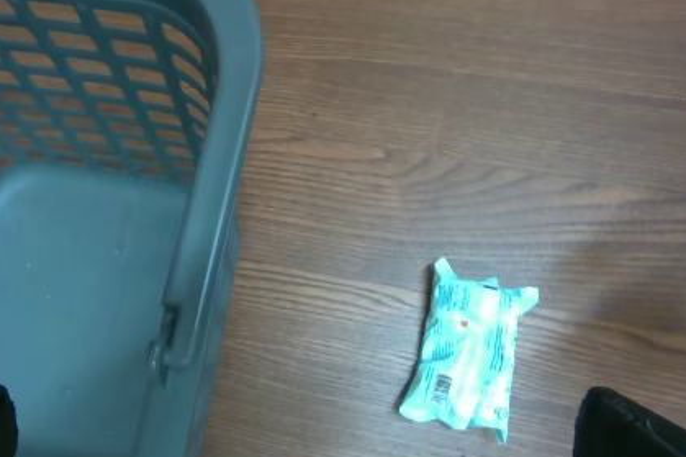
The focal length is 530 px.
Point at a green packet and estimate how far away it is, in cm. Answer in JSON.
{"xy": [459, 392], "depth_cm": 40.1}
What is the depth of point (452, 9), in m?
0.52
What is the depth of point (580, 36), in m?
0.50
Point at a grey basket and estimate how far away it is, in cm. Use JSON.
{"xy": [12, 72], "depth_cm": 31.8}
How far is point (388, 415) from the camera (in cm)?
42.4
